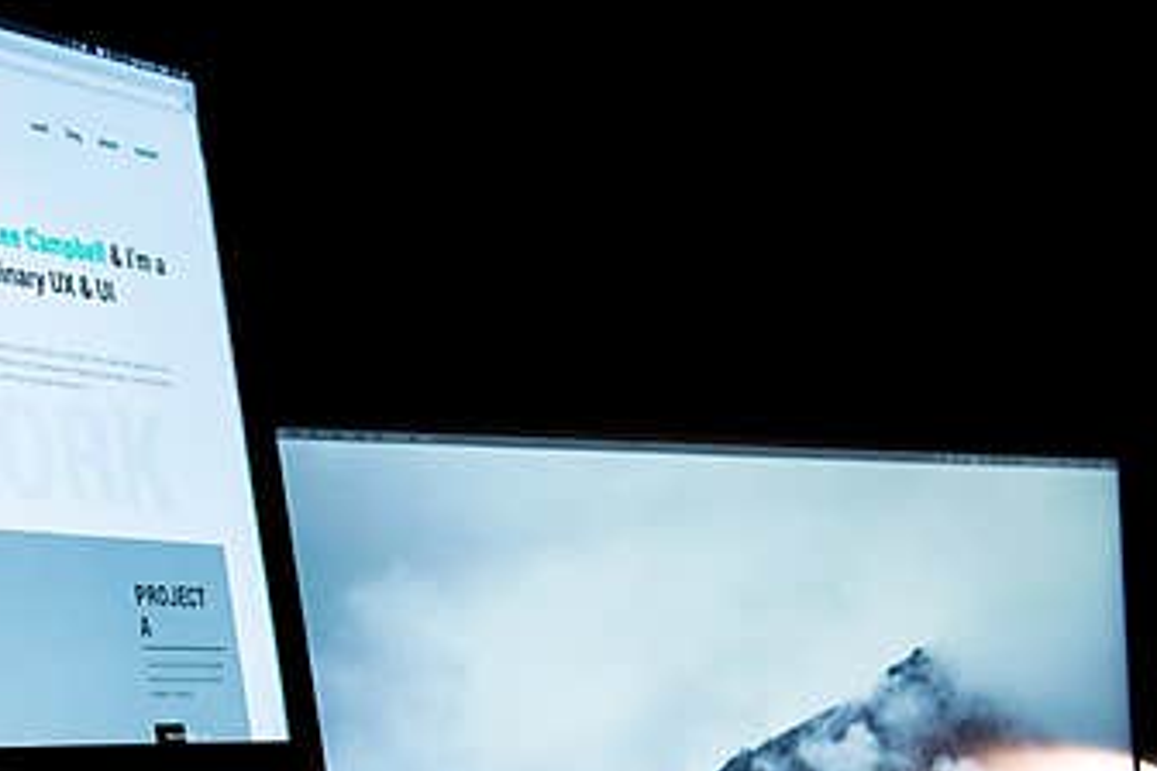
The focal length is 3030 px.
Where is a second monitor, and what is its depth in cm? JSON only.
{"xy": [717, 727], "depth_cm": 184.8}
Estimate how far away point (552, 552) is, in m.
1.823
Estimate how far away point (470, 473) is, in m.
1.810
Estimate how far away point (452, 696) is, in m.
1.803
